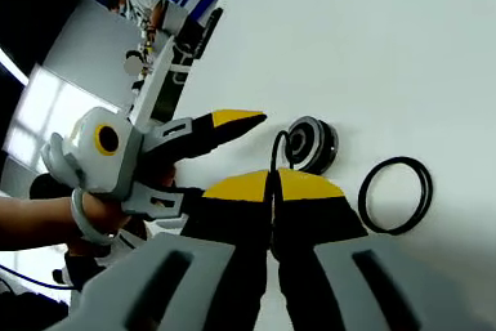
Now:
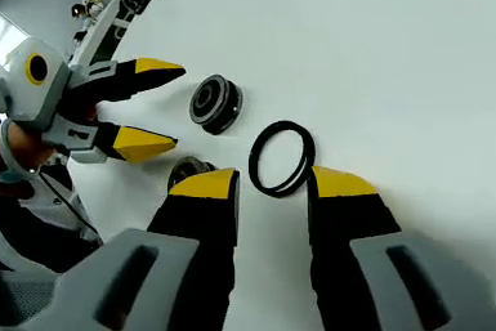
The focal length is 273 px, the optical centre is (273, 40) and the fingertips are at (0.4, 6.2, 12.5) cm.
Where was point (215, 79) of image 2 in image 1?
[306, 121]
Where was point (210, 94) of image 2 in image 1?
[304, 139]
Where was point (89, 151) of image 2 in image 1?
[177, 218]
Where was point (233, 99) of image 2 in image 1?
[329, 140]
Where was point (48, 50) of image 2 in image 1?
[116, 119]
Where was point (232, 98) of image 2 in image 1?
[328, 138]
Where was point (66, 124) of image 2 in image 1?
[147, 191]
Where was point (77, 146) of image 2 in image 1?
[163, 214]
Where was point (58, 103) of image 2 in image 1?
[134, 170]
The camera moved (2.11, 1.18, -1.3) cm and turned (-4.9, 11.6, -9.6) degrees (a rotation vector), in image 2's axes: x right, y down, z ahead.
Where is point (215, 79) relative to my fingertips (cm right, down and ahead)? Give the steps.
In image 1: (306, 121)
Lens distortion: too large to triangulate
Depth ≈ 20.3 cm
Right of the camera = (x - centre x) · depth / focal length = (215 - 273) · 20.3 / 273 = -4.3 cm
Down from the camera = (y - centre y) · depth / focal length = (79 - 40) · 20.3 / 273 = 2.9 cm
Offset = (right, down, depth) - fingertips = (-4.3, 2.9, 20.3) - (0.4, 6.2, 12.5) = (-4.7, -3.3, 7.8) cm
If I closed now, would that point be between the fingertips? no
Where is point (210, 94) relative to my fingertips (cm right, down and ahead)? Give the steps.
In image 1: (304, 139)
Lens distortion: too large to triangulate
Depth ≈ 19.4 cm
Right of the camera ≈ -4.6 cm
Down from the camera ≈ 4.0 cm
Offset = (right, down, depth) - fingertips = (-4.6, 4.0, 19.4) - (0.4, 6.2, 12.5) = (-5.0, -2.2, 6.9) cm
If I closed now, would that point be between the fingertips? no
